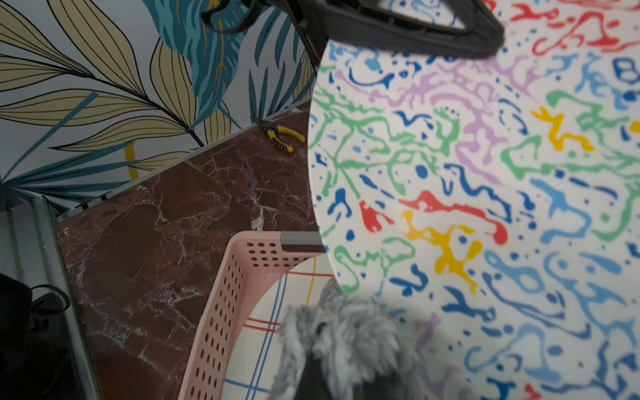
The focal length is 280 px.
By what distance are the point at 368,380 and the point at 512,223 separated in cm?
7.7

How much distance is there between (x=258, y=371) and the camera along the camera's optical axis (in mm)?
360

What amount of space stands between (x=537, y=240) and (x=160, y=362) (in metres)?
0.428

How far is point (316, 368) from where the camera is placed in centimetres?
7.7

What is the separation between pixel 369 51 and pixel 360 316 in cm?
11.3

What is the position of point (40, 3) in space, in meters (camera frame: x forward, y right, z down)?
(0.404, -0.386, -0.256)

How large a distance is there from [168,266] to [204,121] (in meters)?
0.333

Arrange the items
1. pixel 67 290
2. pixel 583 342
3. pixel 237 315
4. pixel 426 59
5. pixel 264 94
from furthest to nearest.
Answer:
pixel 264 94, pixel 67 290, pixel 237 315, pixel 426 59, pixel 583 342

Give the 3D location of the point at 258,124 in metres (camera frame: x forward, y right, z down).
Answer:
(0.664, -0.142, -0.165)

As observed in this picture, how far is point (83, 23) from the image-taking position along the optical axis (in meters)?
0.443

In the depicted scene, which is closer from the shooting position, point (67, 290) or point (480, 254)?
point (480, 254)

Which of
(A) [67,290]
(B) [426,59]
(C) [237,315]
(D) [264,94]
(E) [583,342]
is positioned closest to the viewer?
(E) [583,342]

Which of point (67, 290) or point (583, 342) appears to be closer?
point (583, 342)

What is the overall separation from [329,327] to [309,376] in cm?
1.1

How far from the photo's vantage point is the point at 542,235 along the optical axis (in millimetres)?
101

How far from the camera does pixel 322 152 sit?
13.1 cm

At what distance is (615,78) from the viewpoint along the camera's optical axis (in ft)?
0.322

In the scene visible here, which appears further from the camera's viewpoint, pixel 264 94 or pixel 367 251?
pixel 264 94

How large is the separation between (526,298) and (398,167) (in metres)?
0.064

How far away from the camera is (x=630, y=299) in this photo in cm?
8.9

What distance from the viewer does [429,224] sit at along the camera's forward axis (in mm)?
114

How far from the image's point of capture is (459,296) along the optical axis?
105 millimetres

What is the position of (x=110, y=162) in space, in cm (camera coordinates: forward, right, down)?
(59.0, -41.0, -7.2)
